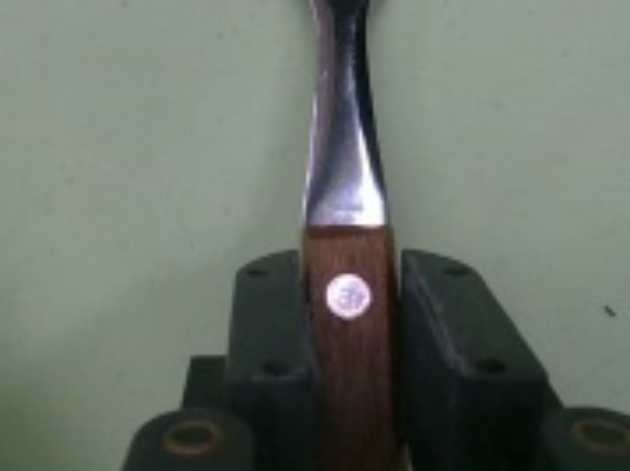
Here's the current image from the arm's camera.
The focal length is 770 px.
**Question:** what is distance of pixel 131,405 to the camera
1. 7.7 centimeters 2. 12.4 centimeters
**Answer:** 2. 12.4 centimeters

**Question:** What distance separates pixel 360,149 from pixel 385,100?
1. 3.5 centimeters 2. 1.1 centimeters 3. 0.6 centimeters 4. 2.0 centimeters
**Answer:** 1. 3.5 centimeters

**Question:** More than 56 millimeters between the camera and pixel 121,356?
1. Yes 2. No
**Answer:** 1. Yes

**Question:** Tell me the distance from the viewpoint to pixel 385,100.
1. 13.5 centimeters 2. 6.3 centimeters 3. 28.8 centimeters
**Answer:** 1. 13.5 centimeters

